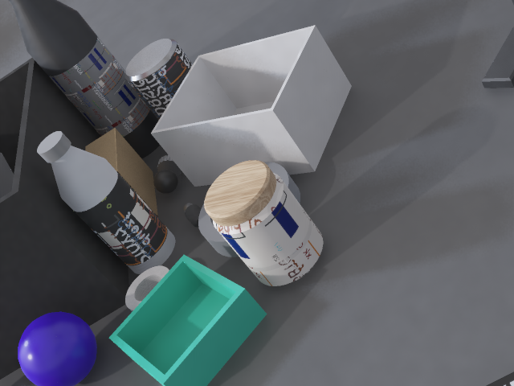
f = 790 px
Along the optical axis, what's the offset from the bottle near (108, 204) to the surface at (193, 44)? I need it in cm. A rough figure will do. 39
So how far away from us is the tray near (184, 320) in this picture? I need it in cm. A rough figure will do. 74
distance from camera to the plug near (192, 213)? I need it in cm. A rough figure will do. 82
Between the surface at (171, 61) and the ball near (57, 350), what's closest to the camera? ball near (57, 350)
